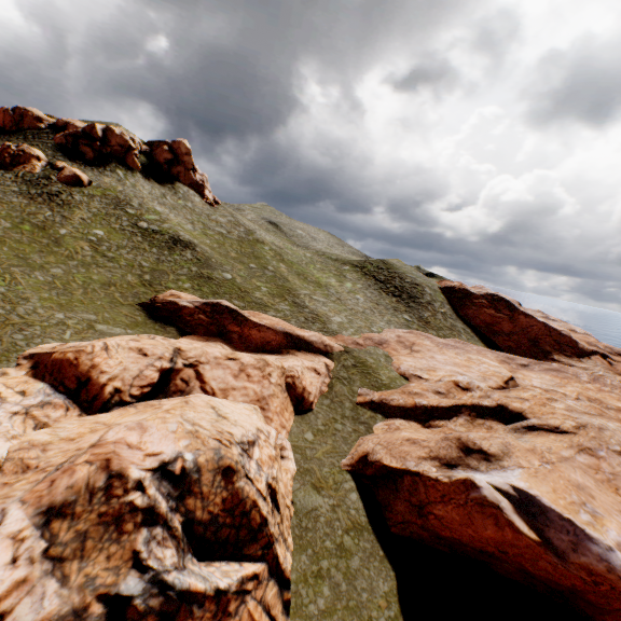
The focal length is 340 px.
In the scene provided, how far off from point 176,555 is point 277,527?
16.8 ft

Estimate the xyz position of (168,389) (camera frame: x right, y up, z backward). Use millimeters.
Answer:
(-8974, -5026, -21447)

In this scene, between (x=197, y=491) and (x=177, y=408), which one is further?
(x=177, y=408)

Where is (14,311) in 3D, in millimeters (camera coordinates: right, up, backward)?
(-20169, -57, -22739)

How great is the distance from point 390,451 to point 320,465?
4587mm

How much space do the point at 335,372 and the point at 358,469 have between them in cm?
1025

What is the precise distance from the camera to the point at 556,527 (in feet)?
56.3

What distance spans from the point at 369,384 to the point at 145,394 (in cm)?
1882

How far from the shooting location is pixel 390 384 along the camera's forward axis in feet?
104

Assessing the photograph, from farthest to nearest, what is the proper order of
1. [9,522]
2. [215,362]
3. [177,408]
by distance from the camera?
[215,362] > [177,408] > [9,522]

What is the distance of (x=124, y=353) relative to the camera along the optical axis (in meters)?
20.9

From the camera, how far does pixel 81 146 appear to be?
47.8m

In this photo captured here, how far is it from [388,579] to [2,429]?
1965 cm

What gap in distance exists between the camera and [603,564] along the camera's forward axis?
15956 millimetres

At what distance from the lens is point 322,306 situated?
140 feet

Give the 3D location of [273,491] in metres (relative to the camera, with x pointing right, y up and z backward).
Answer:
(-1.78, -8.57, -16.25)

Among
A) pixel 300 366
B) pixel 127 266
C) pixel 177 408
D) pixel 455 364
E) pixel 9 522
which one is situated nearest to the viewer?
pixel 9 522

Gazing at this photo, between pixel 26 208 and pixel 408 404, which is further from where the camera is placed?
pixel 26 208

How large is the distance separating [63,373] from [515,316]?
61913mm

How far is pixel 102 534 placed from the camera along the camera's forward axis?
414 inches

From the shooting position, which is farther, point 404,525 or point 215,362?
point 215,362

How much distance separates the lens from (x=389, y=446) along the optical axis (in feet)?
74.7

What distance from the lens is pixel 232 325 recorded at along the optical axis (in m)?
30.4
